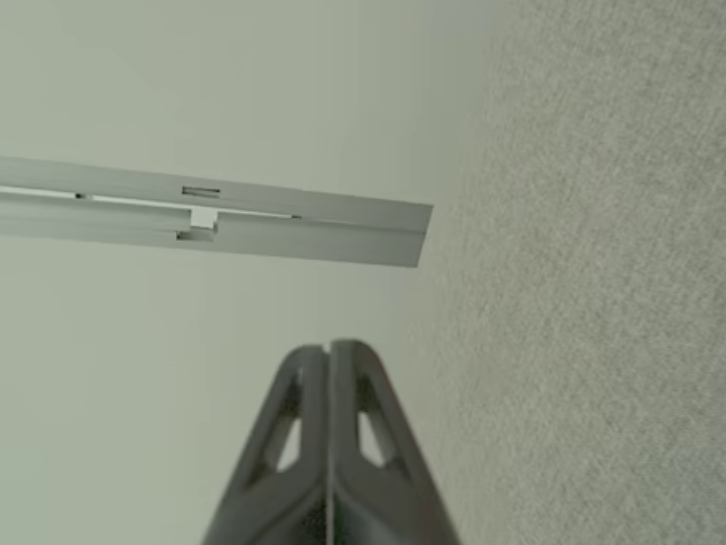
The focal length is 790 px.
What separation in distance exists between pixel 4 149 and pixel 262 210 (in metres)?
0.244

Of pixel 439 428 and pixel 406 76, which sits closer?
pixel 439 428

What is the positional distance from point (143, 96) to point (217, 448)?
1.376ft

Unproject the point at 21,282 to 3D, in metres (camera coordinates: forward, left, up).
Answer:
(0.766, 0.340, -0.011)

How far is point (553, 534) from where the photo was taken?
25.9cm

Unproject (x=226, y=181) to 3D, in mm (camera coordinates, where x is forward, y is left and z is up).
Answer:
(747, 128, 85)

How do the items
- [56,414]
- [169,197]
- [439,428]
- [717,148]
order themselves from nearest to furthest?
[717,148] < [439,428] < [169,197] < [56,414]

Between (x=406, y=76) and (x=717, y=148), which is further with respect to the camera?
(x=406, y=76)

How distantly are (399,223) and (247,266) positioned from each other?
0.159 m

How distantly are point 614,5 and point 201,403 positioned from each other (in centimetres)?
70.6

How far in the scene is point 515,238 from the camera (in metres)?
0.311

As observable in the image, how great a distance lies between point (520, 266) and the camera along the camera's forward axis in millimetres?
305

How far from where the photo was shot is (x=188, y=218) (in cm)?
76.1

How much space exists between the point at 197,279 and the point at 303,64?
24.1 cm

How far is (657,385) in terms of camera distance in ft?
0.704

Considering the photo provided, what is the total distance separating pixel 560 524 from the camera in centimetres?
25.5

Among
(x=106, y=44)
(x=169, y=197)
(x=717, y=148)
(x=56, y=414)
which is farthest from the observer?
(x=56, y=414)

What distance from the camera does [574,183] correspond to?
270 millimetres

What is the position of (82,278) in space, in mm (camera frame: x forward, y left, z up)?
(775, 280, -6)

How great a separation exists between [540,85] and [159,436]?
2.313 feet

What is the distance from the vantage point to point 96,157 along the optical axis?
2.353 feet

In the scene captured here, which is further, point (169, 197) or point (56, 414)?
point (56, 414)

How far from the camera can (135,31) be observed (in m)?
0.666
